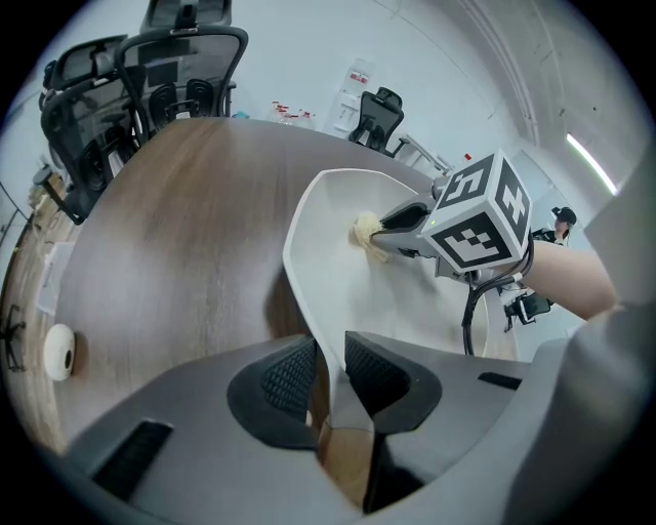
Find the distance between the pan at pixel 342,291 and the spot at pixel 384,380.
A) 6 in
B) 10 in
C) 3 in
A
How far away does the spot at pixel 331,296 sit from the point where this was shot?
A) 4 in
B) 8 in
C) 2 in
B
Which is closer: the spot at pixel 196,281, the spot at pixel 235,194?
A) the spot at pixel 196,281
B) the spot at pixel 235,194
A
